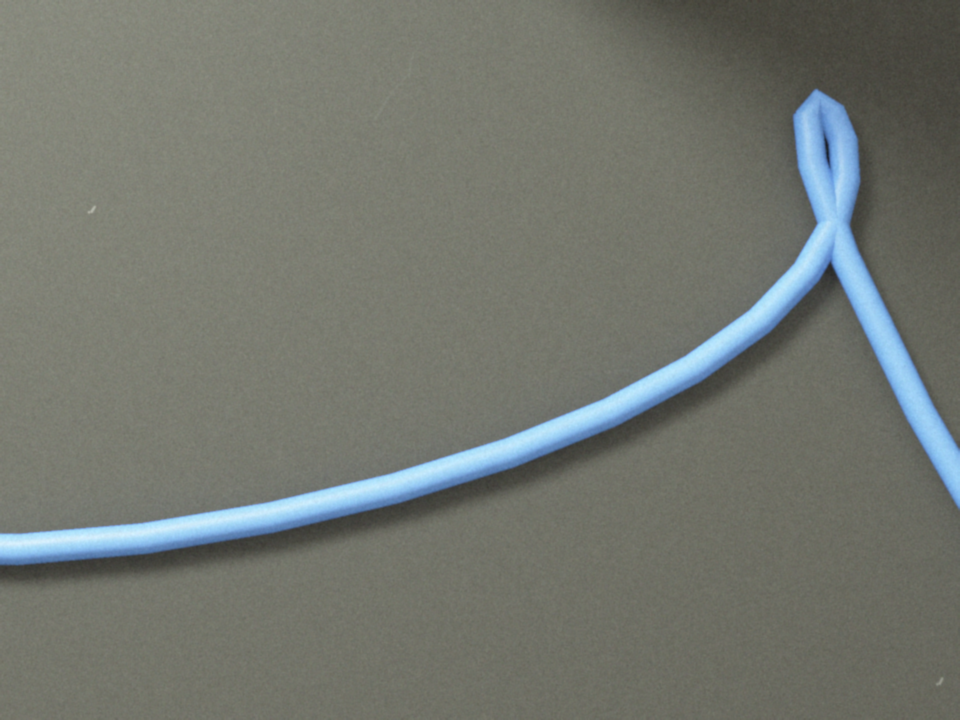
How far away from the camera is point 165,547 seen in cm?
31.9

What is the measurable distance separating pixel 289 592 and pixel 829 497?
0.10m

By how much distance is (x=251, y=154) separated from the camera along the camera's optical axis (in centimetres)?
33.9

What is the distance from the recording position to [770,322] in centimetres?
33.5

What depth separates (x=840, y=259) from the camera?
33.8 centimetres

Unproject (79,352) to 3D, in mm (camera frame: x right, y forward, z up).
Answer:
(-74, 329, 1)

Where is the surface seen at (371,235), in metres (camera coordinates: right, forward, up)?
(-0.021, 0.338, 0.024)

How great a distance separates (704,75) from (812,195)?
3.2 cm

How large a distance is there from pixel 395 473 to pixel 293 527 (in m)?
0.02

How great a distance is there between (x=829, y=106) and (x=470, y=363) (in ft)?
0.28

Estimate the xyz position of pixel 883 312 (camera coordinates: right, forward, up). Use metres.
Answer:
(0.076, 0.336, 0.009)

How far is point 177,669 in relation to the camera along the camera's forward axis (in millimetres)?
319

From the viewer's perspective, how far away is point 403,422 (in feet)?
1.08

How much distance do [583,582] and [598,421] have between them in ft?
0.10

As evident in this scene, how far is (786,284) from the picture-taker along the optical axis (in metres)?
0.34

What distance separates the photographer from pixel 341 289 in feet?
1.10

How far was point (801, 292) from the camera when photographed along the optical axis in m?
0.34

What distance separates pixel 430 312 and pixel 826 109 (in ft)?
0.28
